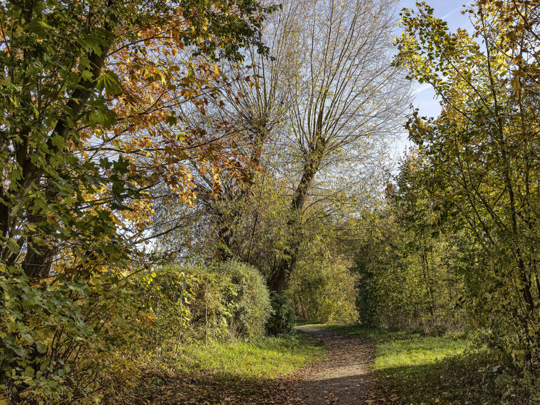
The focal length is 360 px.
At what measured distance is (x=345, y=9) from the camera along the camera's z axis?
54.3ft

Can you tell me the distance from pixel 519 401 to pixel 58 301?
253 inches

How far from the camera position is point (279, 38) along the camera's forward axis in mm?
15761

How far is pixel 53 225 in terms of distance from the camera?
9.79ft

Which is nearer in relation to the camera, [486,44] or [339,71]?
[486,44]

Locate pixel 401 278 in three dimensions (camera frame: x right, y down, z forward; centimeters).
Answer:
(634, 368, 1731)

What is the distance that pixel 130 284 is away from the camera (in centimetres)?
557

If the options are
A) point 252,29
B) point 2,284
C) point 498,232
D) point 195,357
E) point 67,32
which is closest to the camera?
point 2,284

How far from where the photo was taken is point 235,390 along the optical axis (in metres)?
7.90

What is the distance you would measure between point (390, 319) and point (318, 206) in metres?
8.43

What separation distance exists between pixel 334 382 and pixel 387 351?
4.46 meters

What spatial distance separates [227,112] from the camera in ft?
52.1

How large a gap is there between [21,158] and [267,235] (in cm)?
1125

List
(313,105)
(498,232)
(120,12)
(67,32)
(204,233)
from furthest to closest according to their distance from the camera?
(313,105) > (204,233) > (498,232) > (120,12) > (67,32)

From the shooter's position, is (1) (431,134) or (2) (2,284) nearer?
(2) (2,284)

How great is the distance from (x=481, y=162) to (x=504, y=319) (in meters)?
2.53

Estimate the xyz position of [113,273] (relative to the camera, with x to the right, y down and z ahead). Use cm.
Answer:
(-197, 90, 466)

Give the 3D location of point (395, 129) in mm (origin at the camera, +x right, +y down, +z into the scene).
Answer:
(6148, -3580, 17658)

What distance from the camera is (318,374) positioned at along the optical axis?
10938mm

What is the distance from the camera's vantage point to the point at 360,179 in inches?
651

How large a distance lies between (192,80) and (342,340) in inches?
673

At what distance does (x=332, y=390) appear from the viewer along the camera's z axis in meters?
8.68

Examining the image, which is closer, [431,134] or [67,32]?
[67,32]
